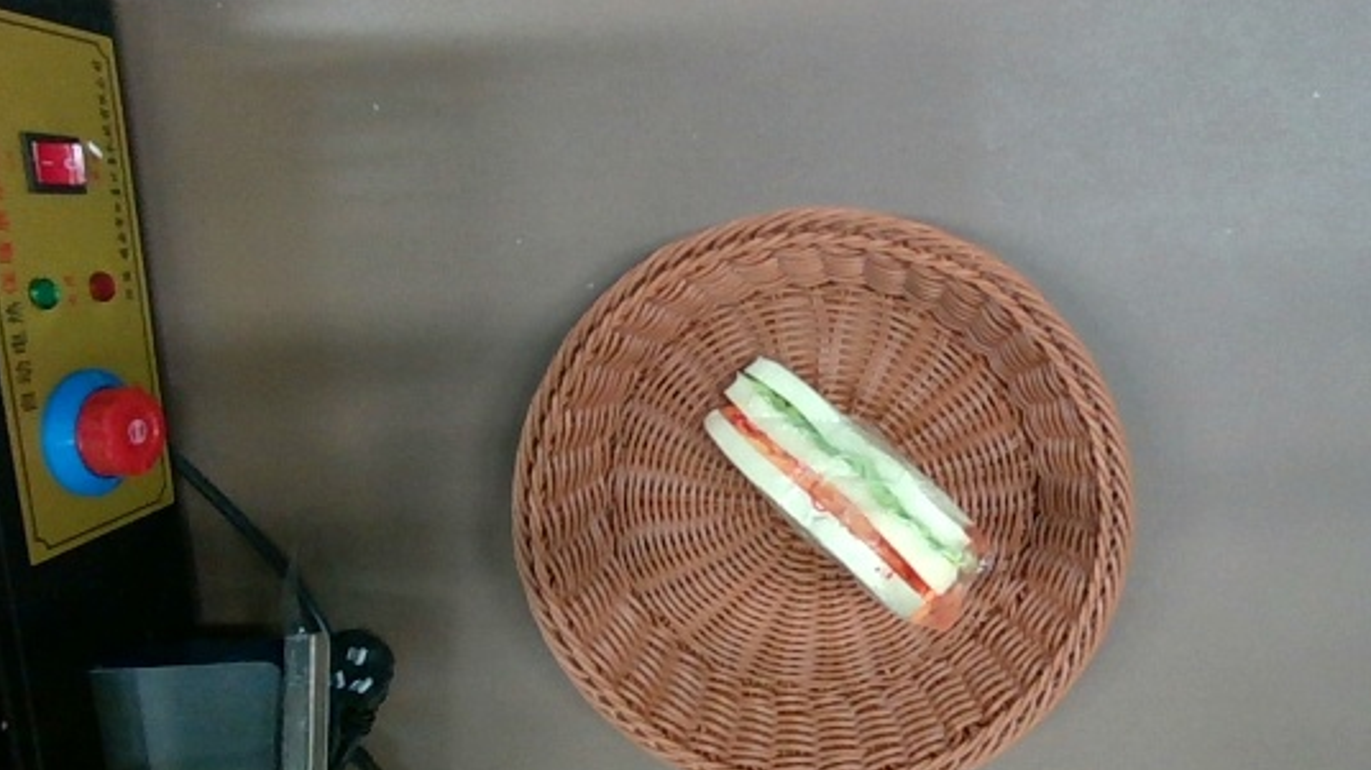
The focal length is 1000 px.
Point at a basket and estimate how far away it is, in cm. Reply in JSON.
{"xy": [722, 640], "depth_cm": 52.4}
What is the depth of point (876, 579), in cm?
40.3
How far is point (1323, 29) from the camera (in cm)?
47.8
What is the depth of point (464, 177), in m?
0.494
